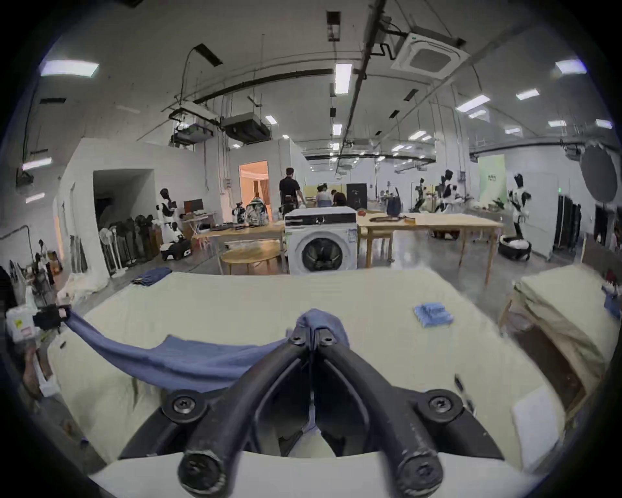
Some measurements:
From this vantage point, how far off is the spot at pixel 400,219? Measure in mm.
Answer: 1619
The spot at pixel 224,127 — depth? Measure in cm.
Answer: 438.5
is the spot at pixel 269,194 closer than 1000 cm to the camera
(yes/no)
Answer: Yes
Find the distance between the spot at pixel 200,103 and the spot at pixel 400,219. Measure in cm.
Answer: 501.5
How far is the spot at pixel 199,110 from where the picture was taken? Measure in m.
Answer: 3.001
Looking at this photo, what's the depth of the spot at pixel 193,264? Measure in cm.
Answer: 299.5
